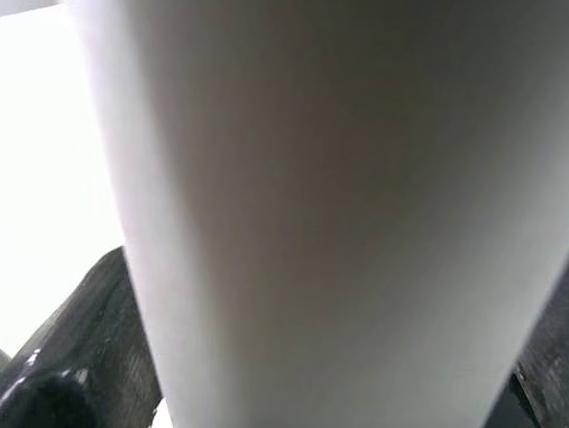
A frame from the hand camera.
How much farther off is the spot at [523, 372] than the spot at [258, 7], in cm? 3.4
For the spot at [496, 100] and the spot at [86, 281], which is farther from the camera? spot at [86, 281]
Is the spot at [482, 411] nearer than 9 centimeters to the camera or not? yep
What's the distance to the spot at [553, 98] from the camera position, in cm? 3.9
